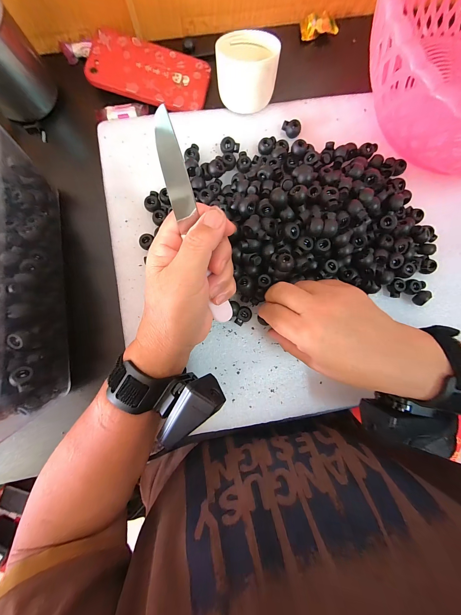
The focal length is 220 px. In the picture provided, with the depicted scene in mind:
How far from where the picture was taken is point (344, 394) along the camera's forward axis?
247 mm

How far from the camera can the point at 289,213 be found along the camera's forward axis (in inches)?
8.63

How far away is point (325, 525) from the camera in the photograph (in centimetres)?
17.9

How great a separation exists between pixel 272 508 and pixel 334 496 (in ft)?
0.183

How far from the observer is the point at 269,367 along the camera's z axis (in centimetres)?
25.3

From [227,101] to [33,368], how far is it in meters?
0.352

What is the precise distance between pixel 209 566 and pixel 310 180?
0.338 m

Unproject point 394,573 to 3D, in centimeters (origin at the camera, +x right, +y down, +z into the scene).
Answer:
(11.4, 18.4, 15.3)

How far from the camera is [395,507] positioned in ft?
0.587

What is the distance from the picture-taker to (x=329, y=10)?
0.284 metres

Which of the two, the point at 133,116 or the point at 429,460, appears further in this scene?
the point at 133,116

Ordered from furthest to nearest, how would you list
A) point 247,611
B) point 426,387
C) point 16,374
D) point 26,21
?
1. point 26,21
2. point 16,374
3. point 426,387
4. point 247,611

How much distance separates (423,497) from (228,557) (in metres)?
0.159

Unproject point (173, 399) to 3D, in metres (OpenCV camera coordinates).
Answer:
(-0.048, 0.078, 0.187)

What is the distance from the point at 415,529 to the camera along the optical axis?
16.6 cm

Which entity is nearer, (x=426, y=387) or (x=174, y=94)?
(x=426, y=387)

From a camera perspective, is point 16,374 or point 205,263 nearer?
point 205,263

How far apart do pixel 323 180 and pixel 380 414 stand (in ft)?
0.766

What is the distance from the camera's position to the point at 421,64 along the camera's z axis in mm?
171

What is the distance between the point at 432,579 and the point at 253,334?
213 mm

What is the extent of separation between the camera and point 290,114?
271 millimetres

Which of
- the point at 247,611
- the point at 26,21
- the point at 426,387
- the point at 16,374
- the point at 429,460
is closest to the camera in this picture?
the point at 247,611

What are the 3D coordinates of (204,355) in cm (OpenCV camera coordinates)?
(-2.9, 5.4, 25.0)
